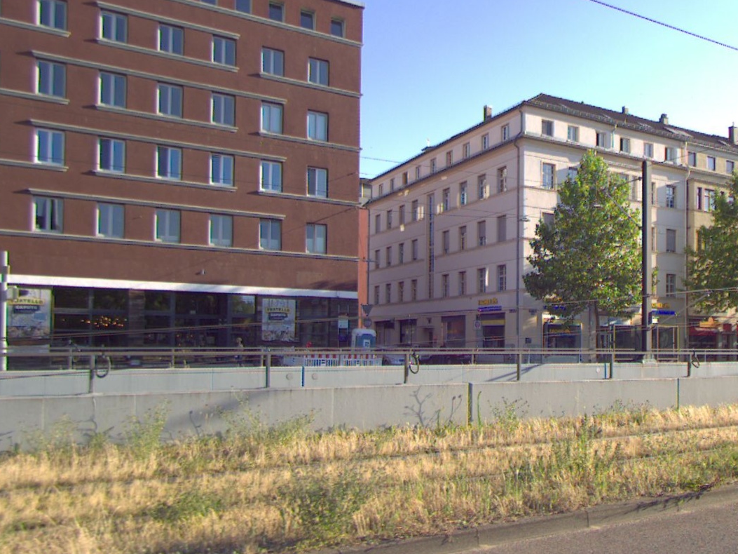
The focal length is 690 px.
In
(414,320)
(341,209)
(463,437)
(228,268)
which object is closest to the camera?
(463,437)

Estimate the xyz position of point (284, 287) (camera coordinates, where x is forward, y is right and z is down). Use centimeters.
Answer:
(3965, -451, 61)

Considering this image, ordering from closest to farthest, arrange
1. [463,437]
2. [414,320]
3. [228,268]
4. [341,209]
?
1. [463,437]
2. [228,268]
3. [341,209]
4. [414,320]

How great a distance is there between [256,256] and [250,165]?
4734 millimetres

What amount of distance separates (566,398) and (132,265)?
2982 cm

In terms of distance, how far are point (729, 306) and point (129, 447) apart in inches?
2226

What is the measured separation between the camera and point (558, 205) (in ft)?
130

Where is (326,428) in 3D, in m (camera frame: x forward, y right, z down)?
(9.05, -0.52, 1.89)

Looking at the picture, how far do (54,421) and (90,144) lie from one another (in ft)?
102

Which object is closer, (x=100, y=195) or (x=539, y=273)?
(x=100, y=195)

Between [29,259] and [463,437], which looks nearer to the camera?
[463,437]

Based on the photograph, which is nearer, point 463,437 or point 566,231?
point 463,437

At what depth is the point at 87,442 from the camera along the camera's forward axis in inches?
303

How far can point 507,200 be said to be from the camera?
47796mm

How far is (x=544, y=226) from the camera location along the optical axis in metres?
42.4

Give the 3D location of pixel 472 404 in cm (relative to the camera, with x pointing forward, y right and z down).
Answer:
(1022, 156, 184)

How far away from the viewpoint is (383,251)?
67.4 metres

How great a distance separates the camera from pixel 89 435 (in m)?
8.00

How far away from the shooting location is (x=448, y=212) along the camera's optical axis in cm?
5559

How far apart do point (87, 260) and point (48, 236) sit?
191cm

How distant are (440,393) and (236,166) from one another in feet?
102

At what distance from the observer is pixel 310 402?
9.22 m

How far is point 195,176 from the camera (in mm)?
38206
